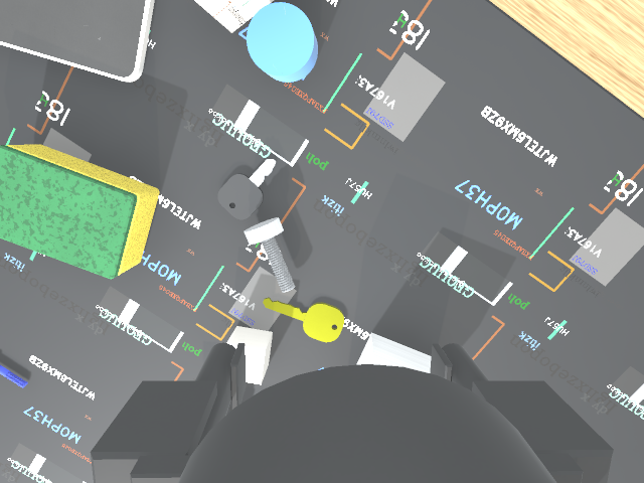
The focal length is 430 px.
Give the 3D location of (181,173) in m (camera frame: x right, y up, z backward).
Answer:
(-0.093, 0.045, -0.281)

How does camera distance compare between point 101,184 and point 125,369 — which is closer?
point 101,184

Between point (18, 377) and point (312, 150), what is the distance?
28.2 cm

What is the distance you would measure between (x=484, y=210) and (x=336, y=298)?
4.45 inches

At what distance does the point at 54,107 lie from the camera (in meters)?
0.277

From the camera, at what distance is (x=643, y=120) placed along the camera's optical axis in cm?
25.5

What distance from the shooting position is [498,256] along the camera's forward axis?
0.918 ft

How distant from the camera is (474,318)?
0.291 meters

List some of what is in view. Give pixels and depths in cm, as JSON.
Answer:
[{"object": "cylinder", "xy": [282, 41], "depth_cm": 23.2}, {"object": "block", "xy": [254, 351], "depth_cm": 27.9}, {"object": "bolt", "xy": [272, 250], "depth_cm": 27.2}, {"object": "key", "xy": [313, 318], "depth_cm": 29.6}, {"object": "sponge", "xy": [73, 209], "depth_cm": 25.3}]

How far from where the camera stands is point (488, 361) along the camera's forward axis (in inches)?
11.73

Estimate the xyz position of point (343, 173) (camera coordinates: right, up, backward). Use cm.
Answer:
(1.4, 4.4, -27.4)

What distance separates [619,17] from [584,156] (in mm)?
1005

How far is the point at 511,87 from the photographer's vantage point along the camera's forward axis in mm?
255

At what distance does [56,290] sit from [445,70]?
304 millimetres

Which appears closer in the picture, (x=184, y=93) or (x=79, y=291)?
(x=184, y=93)

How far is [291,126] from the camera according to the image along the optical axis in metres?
0.269

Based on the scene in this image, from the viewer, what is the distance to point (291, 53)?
23.3 centimetres

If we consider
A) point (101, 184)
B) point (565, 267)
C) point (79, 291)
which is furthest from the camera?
point (79, 291)
